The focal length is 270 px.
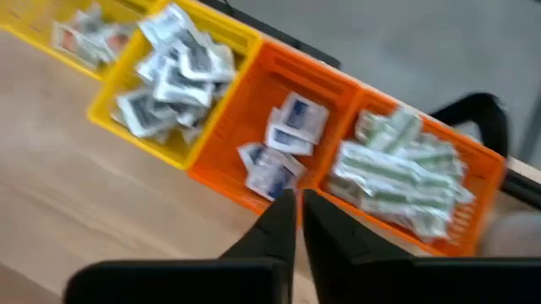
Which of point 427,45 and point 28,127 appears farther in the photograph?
point 427,45

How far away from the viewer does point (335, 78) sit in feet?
0.872

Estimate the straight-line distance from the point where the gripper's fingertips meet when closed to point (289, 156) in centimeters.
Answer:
18.1

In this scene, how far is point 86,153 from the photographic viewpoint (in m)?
0.309

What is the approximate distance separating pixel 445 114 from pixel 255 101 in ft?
0.771

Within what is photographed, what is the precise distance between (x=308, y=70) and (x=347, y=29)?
3.637 feet

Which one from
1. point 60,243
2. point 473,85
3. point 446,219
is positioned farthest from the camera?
point 473,85

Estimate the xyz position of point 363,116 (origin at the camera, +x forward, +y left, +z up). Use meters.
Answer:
(0.271, -0.089, 0.035)

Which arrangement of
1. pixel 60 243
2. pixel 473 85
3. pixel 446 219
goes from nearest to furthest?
pixel 446 219
pixel 60 243
pixel 473 85

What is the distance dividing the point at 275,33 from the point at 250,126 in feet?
1.516

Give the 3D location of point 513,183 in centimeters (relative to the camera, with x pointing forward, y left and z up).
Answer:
(28.4, -25.1, -3.2)

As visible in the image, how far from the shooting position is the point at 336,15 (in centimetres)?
124.3

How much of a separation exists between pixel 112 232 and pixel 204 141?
0.153 metres

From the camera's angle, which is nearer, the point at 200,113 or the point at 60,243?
the point at 200,113

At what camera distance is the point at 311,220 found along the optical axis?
83 millimetres

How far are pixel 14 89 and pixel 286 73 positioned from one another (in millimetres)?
319

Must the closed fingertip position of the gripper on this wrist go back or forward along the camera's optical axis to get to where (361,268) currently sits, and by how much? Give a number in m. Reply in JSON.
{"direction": "back", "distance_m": 0.059}

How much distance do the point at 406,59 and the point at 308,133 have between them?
3.710 ft

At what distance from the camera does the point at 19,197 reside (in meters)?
0.300

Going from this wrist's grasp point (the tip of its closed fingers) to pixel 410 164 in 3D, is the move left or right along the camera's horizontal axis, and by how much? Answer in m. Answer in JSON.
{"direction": "right", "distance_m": 0.117}

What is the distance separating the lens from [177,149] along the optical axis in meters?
0.296

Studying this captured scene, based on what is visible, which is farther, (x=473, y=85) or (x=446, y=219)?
(x=473, y=85)

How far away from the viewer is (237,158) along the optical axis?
305 millimetres

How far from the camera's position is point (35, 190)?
30.1cm

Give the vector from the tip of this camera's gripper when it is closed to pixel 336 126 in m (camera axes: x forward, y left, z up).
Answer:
(0.162, -0.051, 0.045)

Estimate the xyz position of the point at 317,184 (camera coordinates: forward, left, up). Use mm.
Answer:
(251, -40, -29)

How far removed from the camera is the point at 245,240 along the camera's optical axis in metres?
0.066
